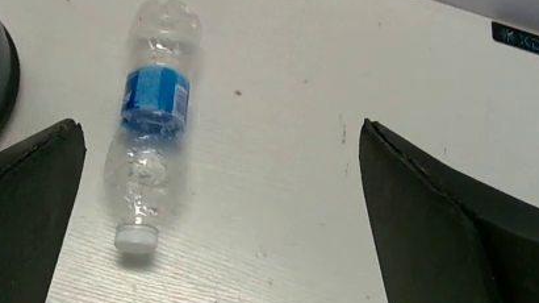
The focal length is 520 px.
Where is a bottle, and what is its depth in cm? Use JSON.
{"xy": [146, 160], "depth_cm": 40.8}
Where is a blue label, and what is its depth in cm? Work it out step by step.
Location: (155, 88)
Edges: (125, 91), (186, 102)
Size in pixels = sqrt((186 - 125)^2 + (102 - 91)^2) = 62 px
True size ≈ 5.2 cm
Distance from the camera = focal length * true size / size in pixels = 520 * 5.2 / 62 = 43.6 cm
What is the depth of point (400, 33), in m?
0.597
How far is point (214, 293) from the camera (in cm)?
40.5
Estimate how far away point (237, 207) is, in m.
0.447
